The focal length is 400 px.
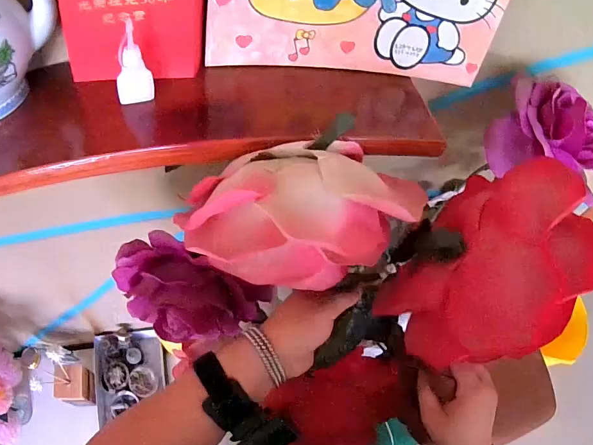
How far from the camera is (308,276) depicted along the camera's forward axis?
0.284 m

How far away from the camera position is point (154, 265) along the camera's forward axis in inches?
16.03

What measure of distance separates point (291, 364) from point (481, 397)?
0.591 ft

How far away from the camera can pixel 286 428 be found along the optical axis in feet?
0.991

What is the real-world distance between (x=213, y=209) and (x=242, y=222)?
25mm

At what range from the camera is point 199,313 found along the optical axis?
16.48 inches

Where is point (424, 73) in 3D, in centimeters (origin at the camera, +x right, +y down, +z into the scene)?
(14.1, -17.8, 41.7)

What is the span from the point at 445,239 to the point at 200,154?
230mm

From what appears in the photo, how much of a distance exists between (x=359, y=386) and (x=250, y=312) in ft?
0.499

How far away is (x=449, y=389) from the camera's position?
0.312 meters

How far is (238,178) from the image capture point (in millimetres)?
291

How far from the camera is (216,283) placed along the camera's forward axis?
0.417m

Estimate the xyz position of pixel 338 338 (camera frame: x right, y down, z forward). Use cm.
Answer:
(4.0, 11.0, 36.5)

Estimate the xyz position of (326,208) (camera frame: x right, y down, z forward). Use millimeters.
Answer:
(20, -10, 263)

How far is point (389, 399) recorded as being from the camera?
0.420 m

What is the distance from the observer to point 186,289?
407 millimetres
